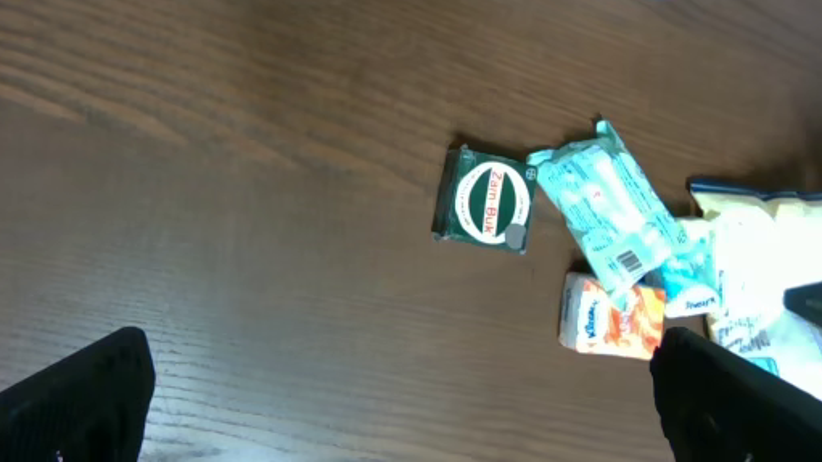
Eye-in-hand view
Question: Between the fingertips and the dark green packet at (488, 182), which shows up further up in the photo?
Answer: the dark green packet at (488, 182)

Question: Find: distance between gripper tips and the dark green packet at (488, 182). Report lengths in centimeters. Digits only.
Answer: 27

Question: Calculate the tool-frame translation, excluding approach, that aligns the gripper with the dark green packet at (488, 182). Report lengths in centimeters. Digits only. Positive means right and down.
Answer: (6, 9)

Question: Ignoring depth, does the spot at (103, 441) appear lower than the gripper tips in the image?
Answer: yes

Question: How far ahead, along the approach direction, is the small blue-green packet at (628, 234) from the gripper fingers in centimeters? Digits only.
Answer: 25

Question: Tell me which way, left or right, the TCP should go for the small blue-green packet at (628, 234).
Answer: right

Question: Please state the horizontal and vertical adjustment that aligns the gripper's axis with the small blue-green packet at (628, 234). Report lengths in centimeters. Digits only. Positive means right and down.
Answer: (16, 13)

